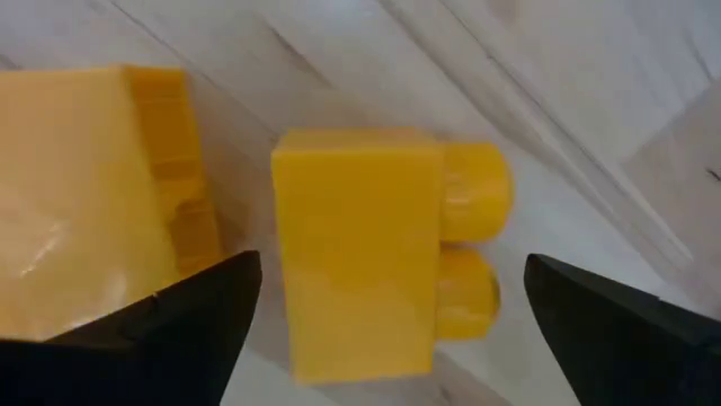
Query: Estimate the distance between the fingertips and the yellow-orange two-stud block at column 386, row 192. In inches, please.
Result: 1.4 inches
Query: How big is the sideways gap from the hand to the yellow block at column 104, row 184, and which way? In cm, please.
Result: 6.4 centimeters left
